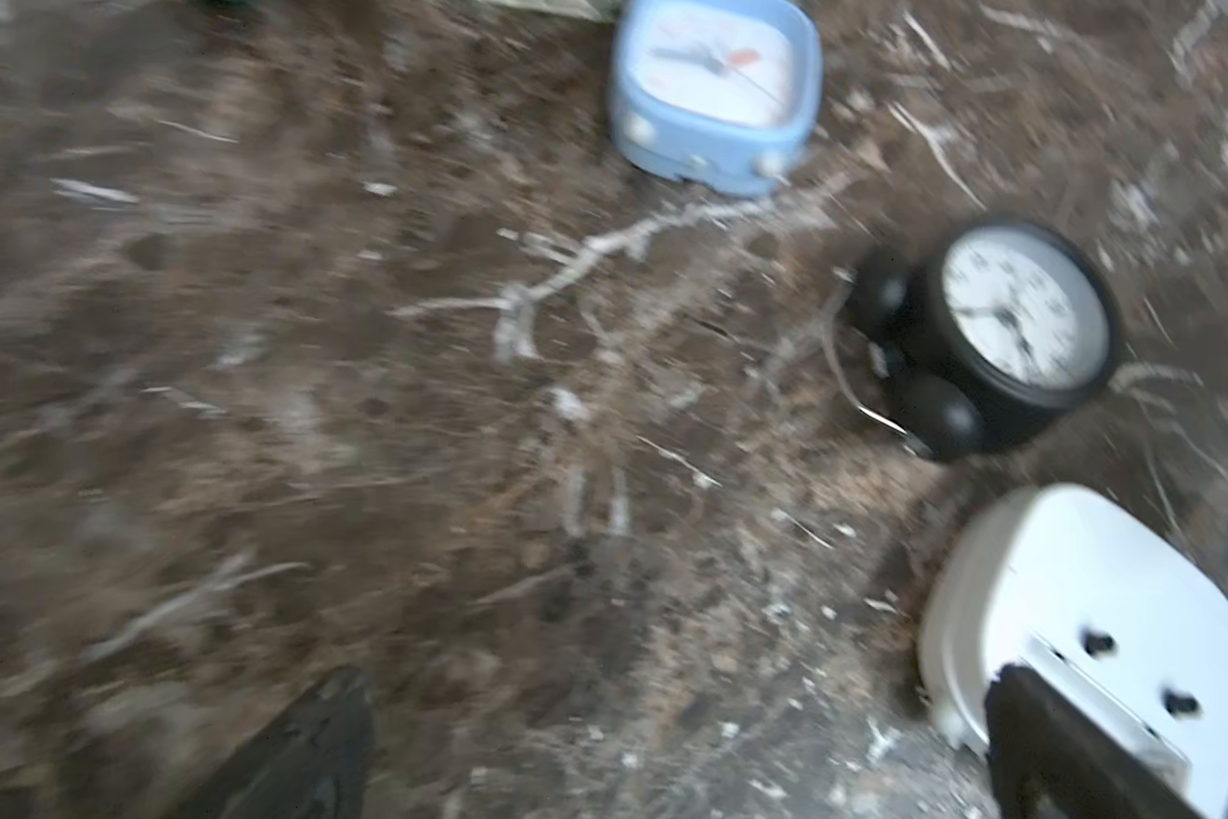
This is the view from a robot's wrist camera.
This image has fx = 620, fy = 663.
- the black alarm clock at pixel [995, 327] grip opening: 9.5 centimetres
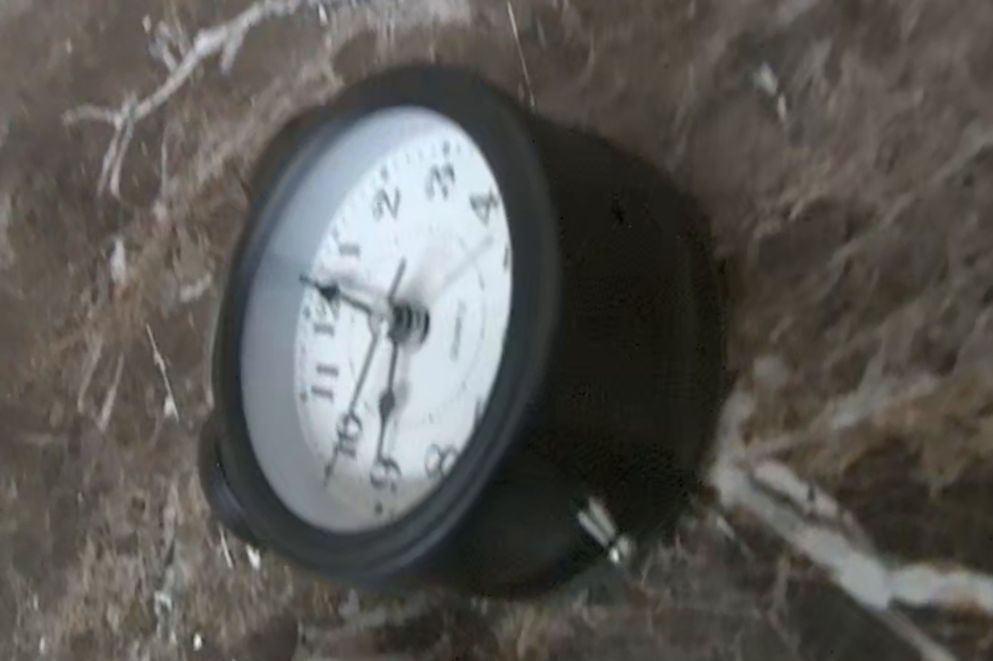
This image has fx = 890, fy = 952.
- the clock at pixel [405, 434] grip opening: 9.4 centimetres
